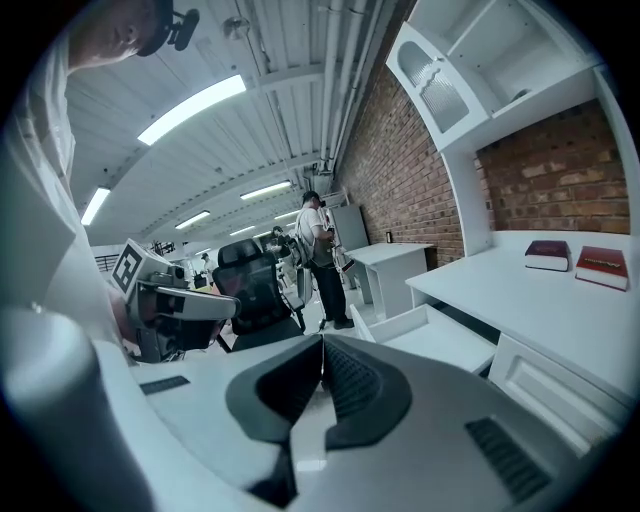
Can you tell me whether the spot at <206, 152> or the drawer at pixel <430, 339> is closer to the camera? The nearer one is the drawer at pixel <430, 339>.
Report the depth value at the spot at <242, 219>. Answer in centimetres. The camera is 365.7 centimetres from the spot at <242, 219>.
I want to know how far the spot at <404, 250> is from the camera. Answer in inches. Close to 47.4 inches.
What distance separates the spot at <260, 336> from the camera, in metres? Looks like 0.955 metres.
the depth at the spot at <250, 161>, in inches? 92.9 inches.
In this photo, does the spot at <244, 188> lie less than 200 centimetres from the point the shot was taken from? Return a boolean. False
